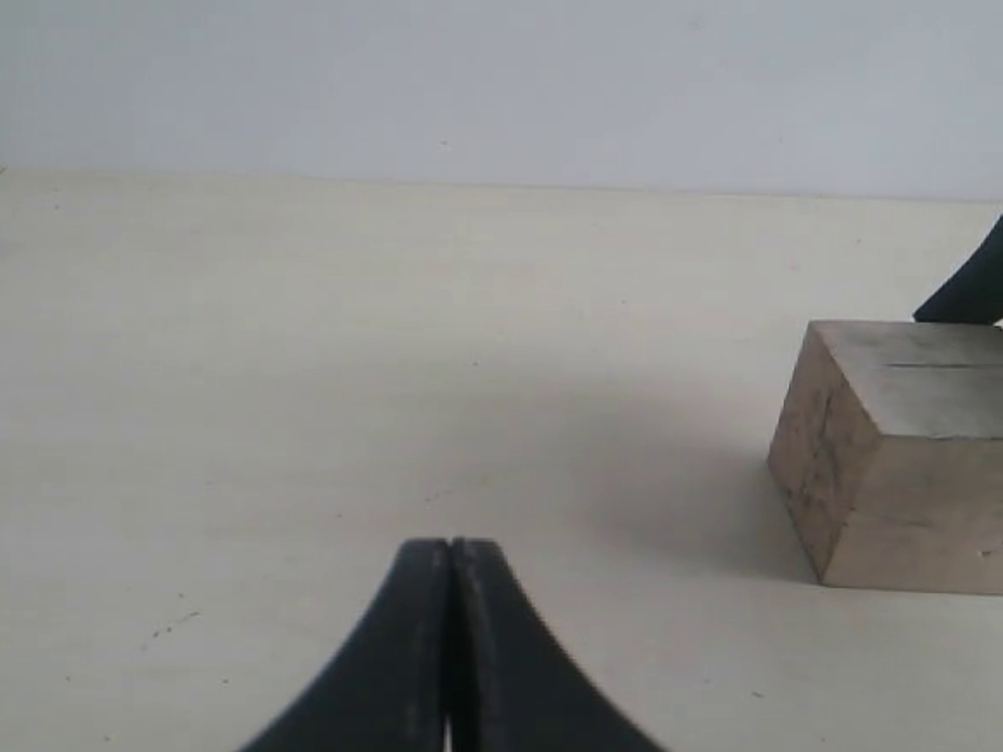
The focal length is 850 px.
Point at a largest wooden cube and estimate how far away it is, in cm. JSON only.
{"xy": [893, 452], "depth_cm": 29.2}
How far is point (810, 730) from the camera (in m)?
0.284
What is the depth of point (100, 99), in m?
0.662
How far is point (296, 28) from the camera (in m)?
0.618
